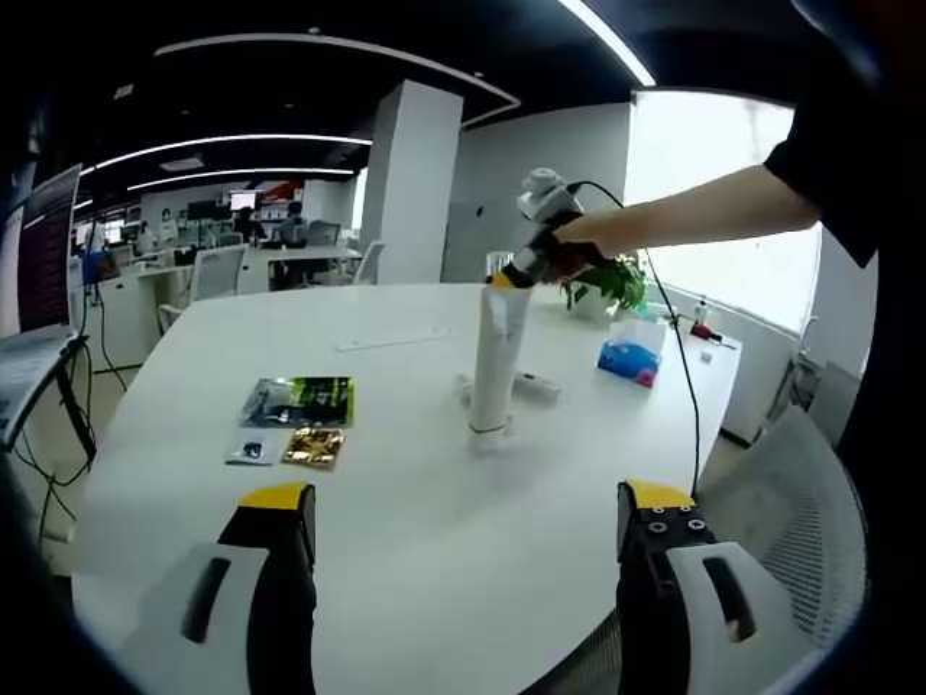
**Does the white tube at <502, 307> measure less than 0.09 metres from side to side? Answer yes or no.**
Yes.

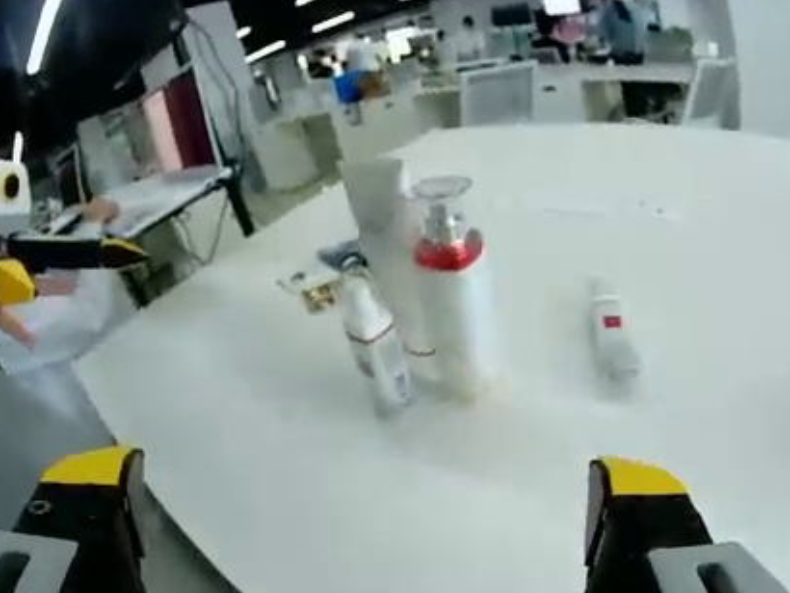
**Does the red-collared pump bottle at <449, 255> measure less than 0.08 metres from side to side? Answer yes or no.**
Yes.

